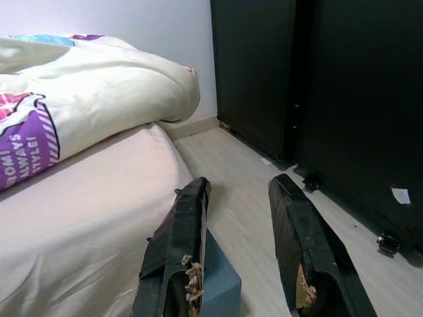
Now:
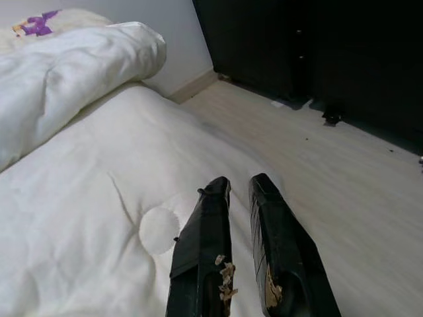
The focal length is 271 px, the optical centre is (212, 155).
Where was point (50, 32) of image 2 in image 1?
hidden
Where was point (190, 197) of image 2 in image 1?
hidden
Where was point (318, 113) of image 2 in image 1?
[300, 178]
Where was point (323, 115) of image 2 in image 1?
[303, 181]
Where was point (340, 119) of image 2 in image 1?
[317, 188]
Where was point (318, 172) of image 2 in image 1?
hidden
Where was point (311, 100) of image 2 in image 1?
[296, 165]
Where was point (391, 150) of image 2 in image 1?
[355, 226]
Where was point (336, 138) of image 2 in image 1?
hidden
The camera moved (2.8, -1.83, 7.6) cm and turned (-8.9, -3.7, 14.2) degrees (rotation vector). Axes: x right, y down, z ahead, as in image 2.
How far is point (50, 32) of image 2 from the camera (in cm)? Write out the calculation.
Match in image 1: hidden, so can't triangulate
Depth ≈ 64.0 cm
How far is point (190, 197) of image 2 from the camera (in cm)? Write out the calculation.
Match in image 1: hidden, so can't triangulate
Depth ≈ 23.8 cm
